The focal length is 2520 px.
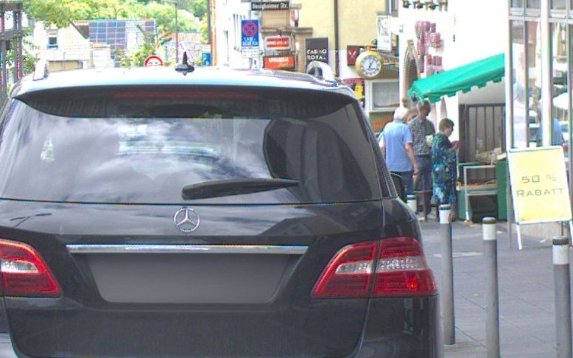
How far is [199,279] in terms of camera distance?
8.68 metres

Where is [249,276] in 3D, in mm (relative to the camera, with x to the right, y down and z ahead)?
(-129, 333, 8672)

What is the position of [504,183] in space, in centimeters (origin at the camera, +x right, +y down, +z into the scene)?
(340, 6, 3949)

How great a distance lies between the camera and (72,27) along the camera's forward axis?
40429 millimetres

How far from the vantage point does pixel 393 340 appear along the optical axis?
8662 millimetres

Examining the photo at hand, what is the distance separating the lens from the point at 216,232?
28.4 feet

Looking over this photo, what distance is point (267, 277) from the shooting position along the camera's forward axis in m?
8.74

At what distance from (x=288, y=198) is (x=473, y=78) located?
28.9m

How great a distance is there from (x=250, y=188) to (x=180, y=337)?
560mm

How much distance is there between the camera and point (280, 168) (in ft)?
31.4

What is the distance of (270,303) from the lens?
344 inches

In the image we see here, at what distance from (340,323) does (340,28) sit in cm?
6666

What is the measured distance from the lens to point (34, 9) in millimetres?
36735

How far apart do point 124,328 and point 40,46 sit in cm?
2894

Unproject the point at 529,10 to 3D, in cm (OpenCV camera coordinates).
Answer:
(318, -219, 3313)

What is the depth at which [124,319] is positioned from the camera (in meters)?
8.61
